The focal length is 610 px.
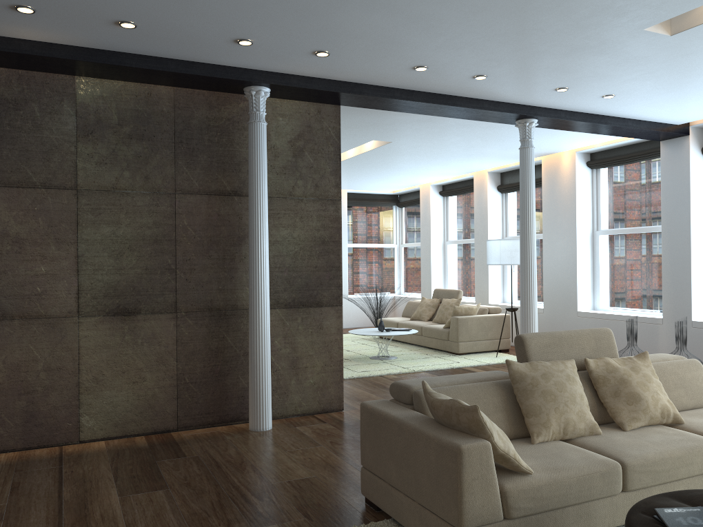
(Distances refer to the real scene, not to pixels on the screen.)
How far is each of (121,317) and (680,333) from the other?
5.88 meters

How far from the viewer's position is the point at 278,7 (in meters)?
3.81

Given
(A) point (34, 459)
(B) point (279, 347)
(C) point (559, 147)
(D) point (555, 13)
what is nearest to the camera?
(D) point (555, 13)

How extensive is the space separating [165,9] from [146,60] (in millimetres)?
907

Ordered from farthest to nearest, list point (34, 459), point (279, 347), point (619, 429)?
point (279, 347)
point (34, 459)
point (619, 429)

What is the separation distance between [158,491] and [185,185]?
251 cm

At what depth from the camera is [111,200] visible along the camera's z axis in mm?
4929

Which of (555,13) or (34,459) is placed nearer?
(555,13)

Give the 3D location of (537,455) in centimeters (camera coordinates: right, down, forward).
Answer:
(96, 99, 316)

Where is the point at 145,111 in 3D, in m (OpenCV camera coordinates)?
(-1.70, -1.26, 5.05)

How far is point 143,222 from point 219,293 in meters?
0.87

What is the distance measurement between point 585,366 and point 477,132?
4244mm

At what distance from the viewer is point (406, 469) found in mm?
3074

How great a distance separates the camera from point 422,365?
8.24 meters

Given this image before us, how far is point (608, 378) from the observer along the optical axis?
149 inches

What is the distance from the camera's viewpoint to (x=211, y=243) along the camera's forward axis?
527 centimetres

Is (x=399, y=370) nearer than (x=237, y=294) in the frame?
No

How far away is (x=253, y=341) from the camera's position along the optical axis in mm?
5140

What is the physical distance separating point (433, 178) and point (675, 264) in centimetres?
499

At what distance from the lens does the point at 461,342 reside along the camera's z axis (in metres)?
9.14

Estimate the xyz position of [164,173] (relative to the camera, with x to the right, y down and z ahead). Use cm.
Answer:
(-156, -75, 511)

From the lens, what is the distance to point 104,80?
4.91 m

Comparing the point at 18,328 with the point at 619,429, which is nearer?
the point at 619,429
